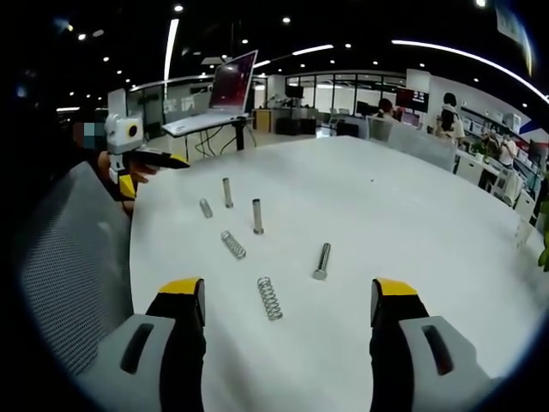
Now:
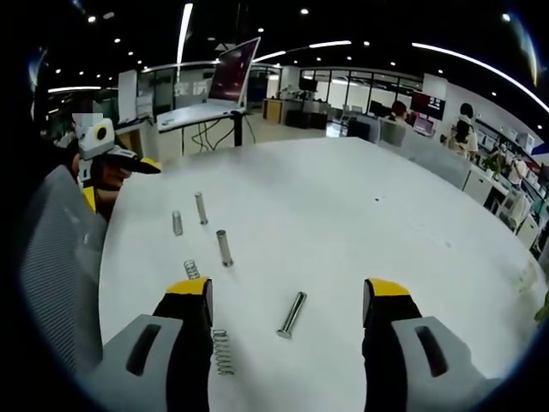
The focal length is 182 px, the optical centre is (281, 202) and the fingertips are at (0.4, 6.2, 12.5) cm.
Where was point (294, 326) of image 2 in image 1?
[326, 267]
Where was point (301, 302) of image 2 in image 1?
[328, 250]
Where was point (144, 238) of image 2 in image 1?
[175, 223]
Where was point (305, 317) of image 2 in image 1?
[333, 261]
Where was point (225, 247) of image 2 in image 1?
[258, 215]
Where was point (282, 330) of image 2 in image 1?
[319, 269]
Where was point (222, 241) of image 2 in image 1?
[256, 208]
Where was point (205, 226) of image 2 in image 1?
[231, 208]
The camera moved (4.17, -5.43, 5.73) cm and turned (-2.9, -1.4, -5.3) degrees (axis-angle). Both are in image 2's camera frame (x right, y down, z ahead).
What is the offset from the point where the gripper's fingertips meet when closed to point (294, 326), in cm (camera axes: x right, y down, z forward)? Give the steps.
In image 1: (326, 267)
Lens distortion: too large to triangulate
Depth by eye ≈ 16.5 cm
Right of the camera ≈ 1.4 cm
Down from the camera ≈ 13.6 cm
Offset = (right, down, depth) − fingertips = (1.4, 13.6, 16.5) − (0.4, 6.2, 12.5) = (1.0, 7.4, 4.0) cm
Would closing now pinch that exact spot? no
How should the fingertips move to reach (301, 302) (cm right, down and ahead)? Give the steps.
In image 1: (328, 250)
Lens distortion: too large to triangulate
Depth by eye ≈ 18.8 cm
Right of the camera ≈ 2.4 cm
Down from the camera ≈ 11.6 cm
Offset = (right, down, depth) − fingertips = (2.4, 11.6, 18.8) − (0.4, 6.2, 12.5) = (2.0, 5.4, 6.3) cm
Would closing now pinch that exact spot? no
